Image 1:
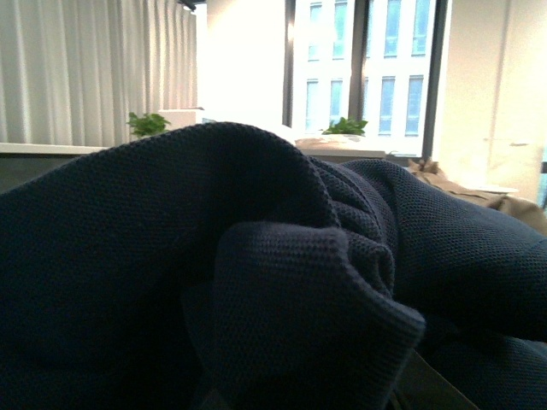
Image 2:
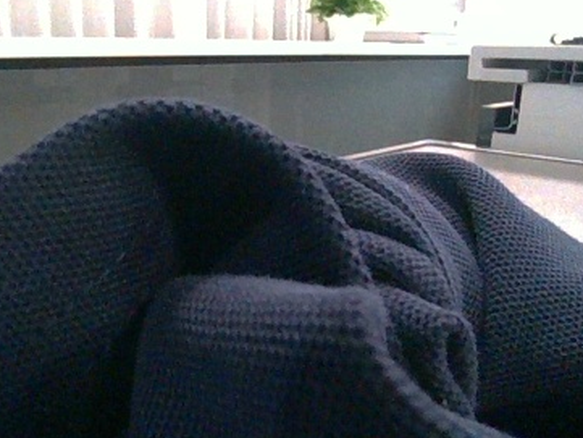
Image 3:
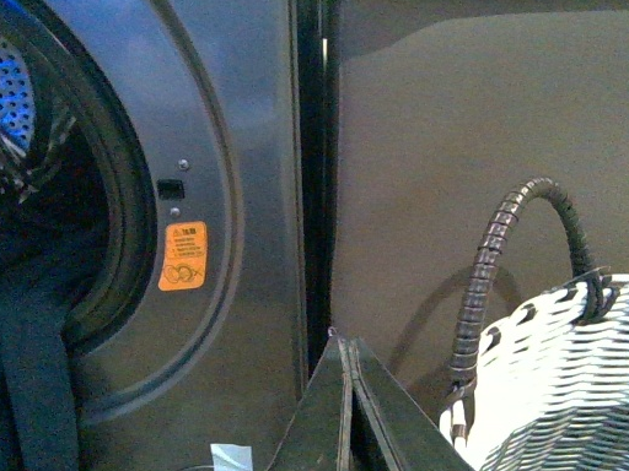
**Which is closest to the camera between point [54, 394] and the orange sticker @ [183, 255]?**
the orange sticker @ [183, 255]

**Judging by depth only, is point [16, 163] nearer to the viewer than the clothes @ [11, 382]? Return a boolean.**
false

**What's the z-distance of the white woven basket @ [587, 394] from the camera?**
15 inches

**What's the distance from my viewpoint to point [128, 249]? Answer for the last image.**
15 inches

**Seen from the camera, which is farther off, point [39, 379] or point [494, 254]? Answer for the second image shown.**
point [494, 254]

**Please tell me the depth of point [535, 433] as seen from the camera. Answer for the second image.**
3 inches

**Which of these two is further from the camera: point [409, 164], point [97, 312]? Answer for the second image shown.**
point [409, 164]

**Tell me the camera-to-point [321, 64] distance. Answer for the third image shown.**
13 inches

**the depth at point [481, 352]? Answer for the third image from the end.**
3 inches

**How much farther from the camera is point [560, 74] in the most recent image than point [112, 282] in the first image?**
10 inches

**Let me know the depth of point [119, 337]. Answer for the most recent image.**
16 inches

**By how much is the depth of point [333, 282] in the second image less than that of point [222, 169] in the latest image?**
10 inches

